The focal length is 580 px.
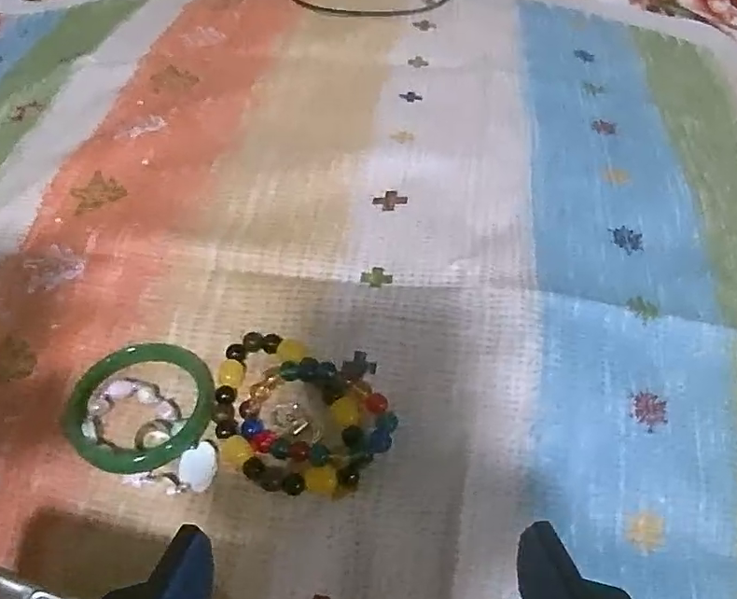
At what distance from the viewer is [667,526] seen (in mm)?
218

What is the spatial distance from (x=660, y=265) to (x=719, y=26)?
47.0cm

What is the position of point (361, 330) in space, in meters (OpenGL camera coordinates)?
(-0.003, -0.015, -0.280)

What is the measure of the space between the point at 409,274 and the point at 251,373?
9.6 centimetres

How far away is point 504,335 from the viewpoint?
275mm

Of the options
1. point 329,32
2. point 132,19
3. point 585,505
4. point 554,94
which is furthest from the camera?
point 132,19

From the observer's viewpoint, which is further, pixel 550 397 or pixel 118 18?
pixel 118 18

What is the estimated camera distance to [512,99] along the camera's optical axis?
0.404 metres

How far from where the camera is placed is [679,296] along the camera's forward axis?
11.54 inches

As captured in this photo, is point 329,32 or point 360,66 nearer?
point 360,66

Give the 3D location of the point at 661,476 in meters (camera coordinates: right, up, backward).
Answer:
(0.137, -0.077, -0.232)

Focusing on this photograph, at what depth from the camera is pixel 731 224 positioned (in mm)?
335

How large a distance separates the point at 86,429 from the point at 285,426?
9.8 cm

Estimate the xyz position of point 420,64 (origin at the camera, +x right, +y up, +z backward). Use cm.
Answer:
(4.0, 18.9, -43.1)

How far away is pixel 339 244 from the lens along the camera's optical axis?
1.031 ft

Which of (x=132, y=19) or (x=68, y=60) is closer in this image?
(x=68, y=60)

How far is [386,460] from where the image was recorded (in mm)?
241

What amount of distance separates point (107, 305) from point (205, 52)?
0.267m

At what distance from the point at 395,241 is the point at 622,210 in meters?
0.147

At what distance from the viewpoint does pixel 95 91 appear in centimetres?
42.5

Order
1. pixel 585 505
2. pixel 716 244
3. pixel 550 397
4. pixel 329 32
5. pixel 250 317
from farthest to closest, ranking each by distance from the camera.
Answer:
pixel 329 32, pixel 716 244, pixel 250 317, pixel 550 397, pixel 585 505

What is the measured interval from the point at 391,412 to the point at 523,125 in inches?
9.48

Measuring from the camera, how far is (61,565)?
8.18 inches
